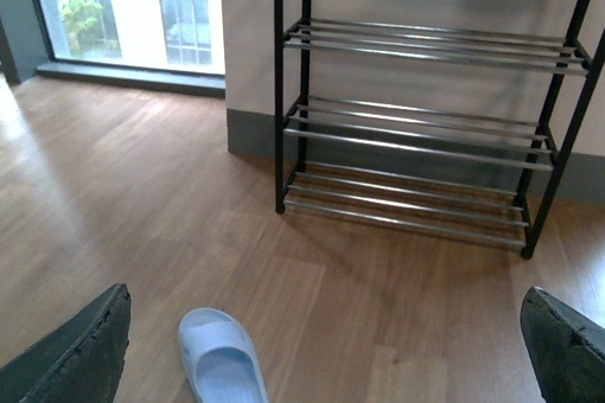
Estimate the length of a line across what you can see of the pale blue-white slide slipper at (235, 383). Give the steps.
True size ≈ 9.5 cm
Edge pixels: (194, 395), (262, 376)
Size in pixels = √((262 - 194)² + (395 - 376)²) = 71 px
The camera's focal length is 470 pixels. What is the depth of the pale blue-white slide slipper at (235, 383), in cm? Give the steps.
Distance = focal length · true size / size in pixels = 470 · 9.5 / 71 = 62.9 cm
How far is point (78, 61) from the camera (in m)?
1.842
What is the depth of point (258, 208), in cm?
102.0
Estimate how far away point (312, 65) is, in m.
1.130
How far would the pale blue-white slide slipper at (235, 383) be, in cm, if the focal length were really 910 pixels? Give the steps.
Distance = focal length · true size / size in pixels = 910 · 9.5 / 71 = 121.8 cm
